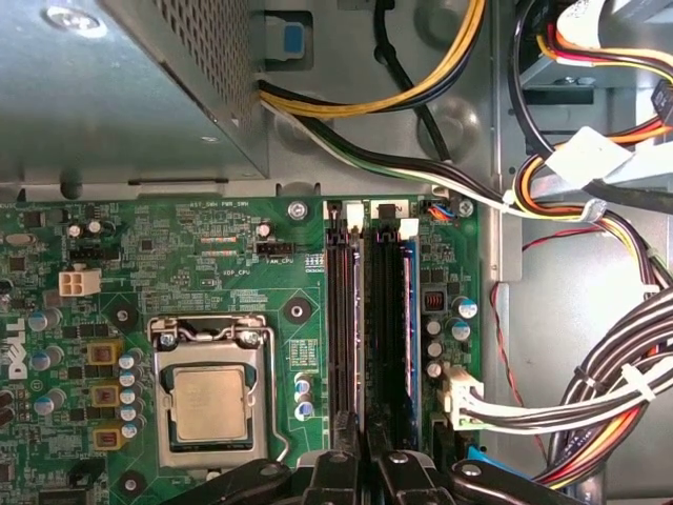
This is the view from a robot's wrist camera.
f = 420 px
Q: What distance is the surface at x=518, y=343 from the camera at?
a: 20 centimeters
b: 14 centimeters
A: a
Q: Find the depth of the surface at x=389, y=182.
a: 5 centimeters
b: 9 centimeters
c: 2 centimeters
d: 19 centimeters
A: d
Q: Depth of the surface at x=318, y=484 from the viewer?
a: 14 centimeters
b: 9 centimeters
c: 22 centimeters
A: b
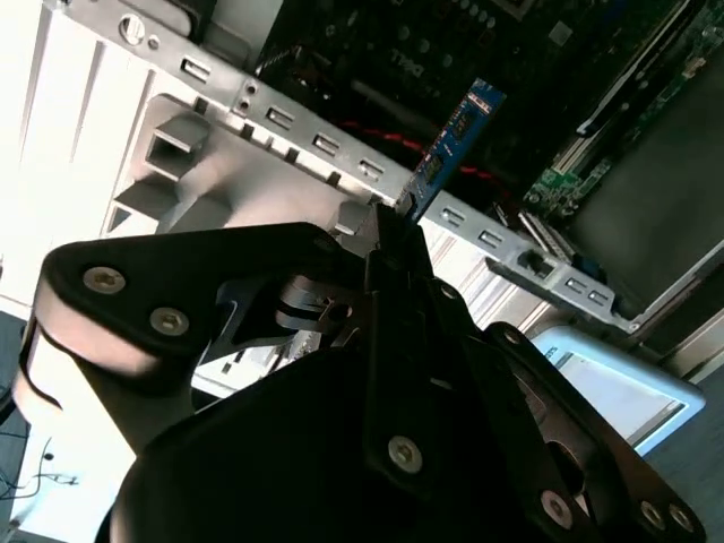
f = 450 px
Q: What distance is the surface at x=120, y=404 from the camera at?
a: 7 centimeters
b: 32 centimeters
c: 15 centimeters
A: a
Q: Find the depth of the surface at x=501, y=32.
a: 31 centimeters
b: 43 centimeters
A: a
Q: Depth of the surface at x=33, y=393 from the viewer?
a: 5 centimeters
b: 8 centimeters
A: b
